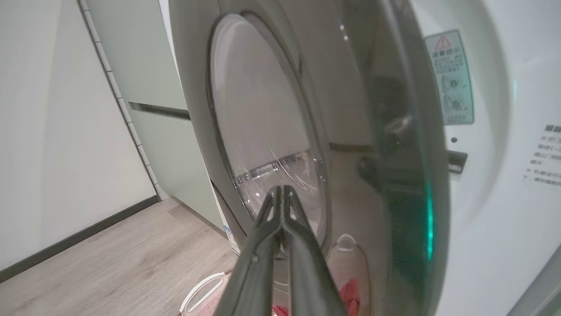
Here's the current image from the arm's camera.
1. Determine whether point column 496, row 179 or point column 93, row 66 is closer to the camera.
point column 496, row 179
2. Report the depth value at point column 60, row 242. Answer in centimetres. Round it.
approximately 88 centimetres
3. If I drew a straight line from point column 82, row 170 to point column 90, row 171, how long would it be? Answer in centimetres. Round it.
approximately 3 centimetres
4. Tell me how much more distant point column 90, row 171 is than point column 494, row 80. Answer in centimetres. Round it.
approximately 74 centimetres
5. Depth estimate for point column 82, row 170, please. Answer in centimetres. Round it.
approximately 88 centimetres
